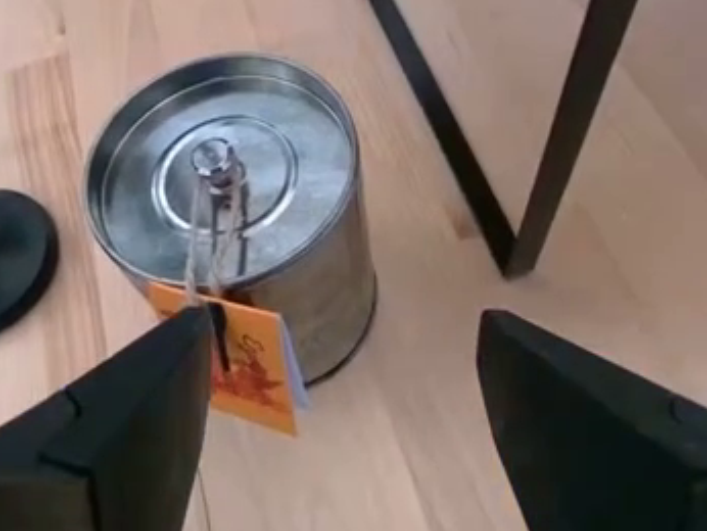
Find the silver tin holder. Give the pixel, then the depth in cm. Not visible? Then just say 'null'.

(231, 211), 17.2 centimeters

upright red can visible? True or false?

False.

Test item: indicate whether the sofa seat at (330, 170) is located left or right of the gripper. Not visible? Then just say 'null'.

null

